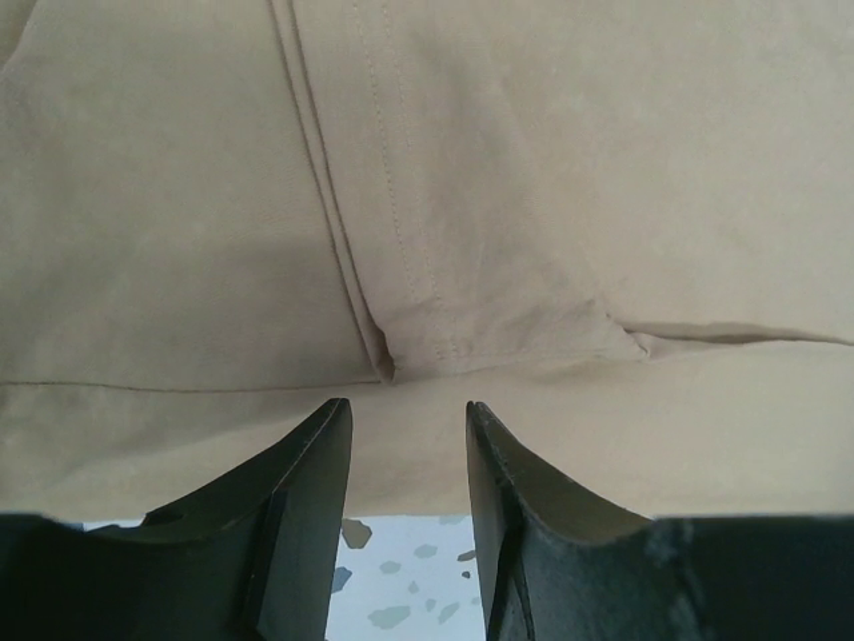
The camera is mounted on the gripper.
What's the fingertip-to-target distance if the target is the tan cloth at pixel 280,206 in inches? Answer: about 2.6 in
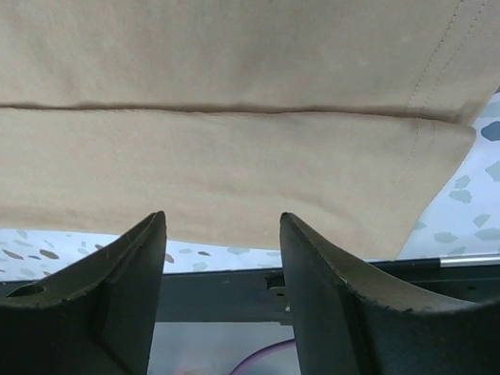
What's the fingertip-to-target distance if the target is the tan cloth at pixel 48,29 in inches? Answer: about 4.1 in
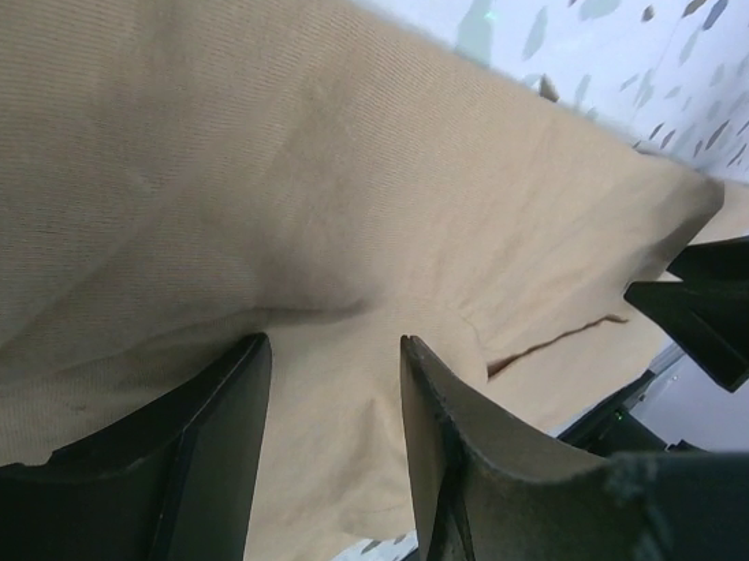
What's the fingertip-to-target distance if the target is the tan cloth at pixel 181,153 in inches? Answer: about 2.7 in
